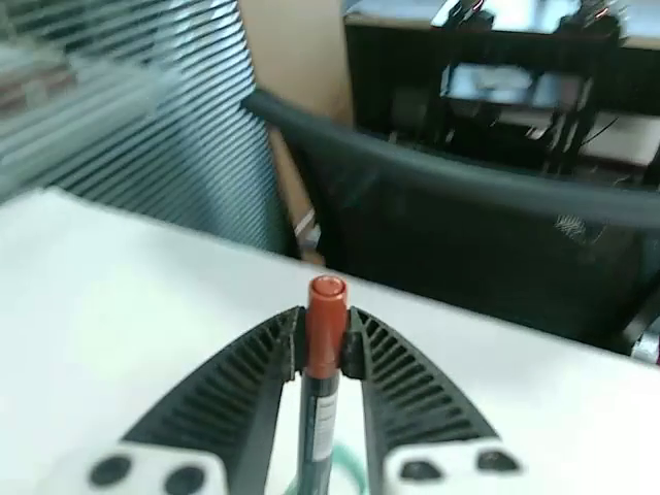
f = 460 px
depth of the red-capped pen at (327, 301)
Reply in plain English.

In this image, the depth of the red-capped pen at (327, 301) is roughly 122 mm.

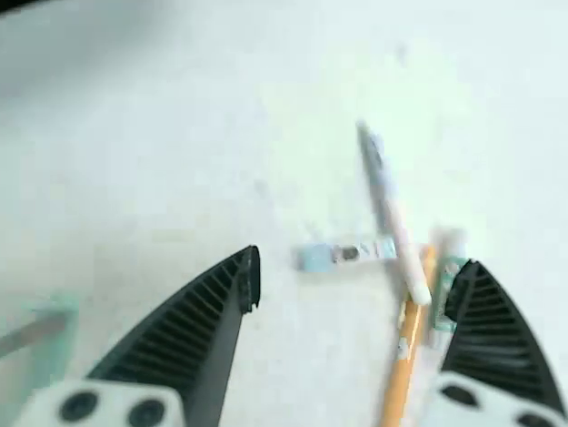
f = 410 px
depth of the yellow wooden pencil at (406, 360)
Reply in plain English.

In this image, the depth of the yellow wooden pencil at (406, 360) is roughly 245 mm.

